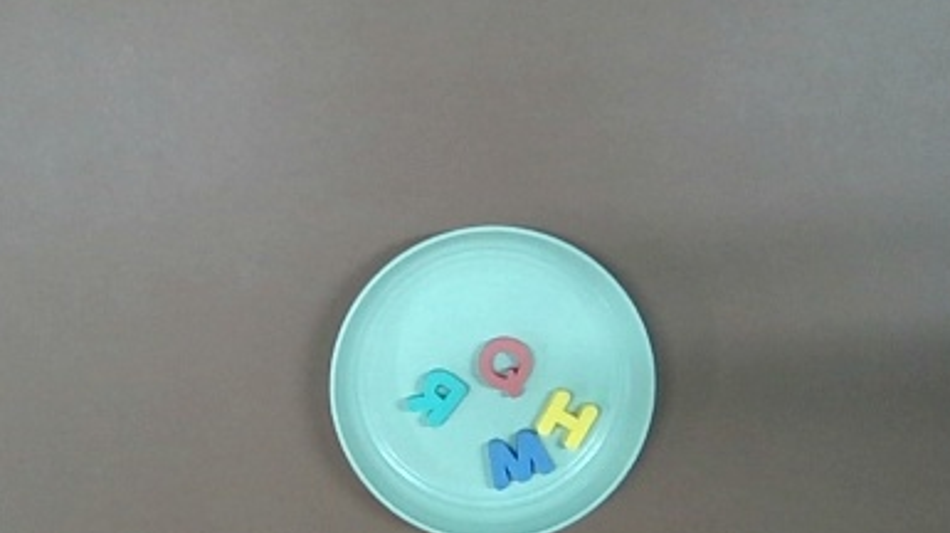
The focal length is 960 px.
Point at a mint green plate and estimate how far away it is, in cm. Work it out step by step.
Position in the image: (462, 289)
Edges: (331, 384), (655, 384)
Apparent span = 655 - 331 = 324 px
Real span: about 19.8 cm
Distance = focal length * real span / apparent span = 960 * 19.8 / 324 = 58.7 cm
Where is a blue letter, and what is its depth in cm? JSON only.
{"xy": [516, 462], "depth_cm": 60.5}
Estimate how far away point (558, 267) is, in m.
0.59
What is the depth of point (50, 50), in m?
0.60
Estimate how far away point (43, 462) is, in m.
0.63
